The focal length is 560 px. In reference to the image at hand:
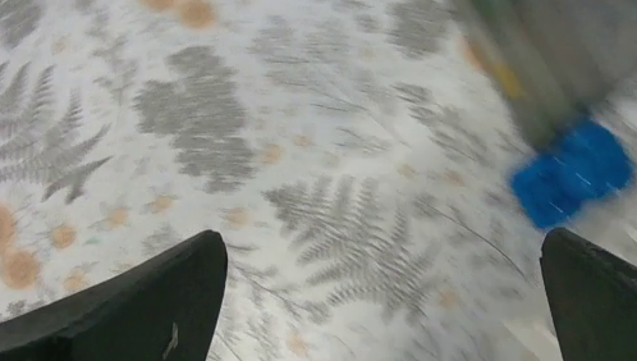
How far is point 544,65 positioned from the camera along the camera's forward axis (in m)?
0.341

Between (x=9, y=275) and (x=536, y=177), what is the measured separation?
0.418 metres

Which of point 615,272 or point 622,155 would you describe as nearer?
point 615,272

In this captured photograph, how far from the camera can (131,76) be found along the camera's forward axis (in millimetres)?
485

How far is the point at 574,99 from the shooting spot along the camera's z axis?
0.327 meters

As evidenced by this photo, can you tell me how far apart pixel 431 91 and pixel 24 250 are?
1.147ft

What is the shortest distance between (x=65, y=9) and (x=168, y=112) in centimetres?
13.1

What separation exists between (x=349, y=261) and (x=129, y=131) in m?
0.210

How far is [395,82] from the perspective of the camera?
1.540 ft

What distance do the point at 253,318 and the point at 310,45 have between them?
0.231 metres

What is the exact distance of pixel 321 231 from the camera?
1.472 ft

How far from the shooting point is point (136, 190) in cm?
46.5

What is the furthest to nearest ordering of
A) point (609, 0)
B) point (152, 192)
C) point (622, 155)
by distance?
point (152, 192) > point (622, 155) > point (609, 0)

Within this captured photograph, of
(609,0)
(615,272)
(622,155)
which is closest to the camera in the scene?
(615,272)

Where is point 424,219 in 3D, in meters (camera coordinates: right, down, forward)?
(0.087, 0.032, 0.445)

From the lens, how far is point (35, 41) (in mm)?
497

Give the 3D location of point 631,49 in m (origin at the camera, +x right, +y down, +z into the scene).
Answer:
(0.182, -0.077, 0.301)

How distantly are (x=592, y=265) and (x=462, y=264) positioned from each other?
0.338 meters

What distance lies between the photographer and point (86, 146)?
0.475 m

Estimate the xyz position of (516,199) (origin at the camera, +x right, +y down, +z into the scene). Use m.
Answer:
(0.164, 0.015, 0.442)

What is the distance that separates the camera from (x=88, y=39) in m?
0.494

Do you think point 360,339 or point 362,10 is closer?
point 360,339

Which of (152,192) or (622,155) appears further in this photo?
(152,192)
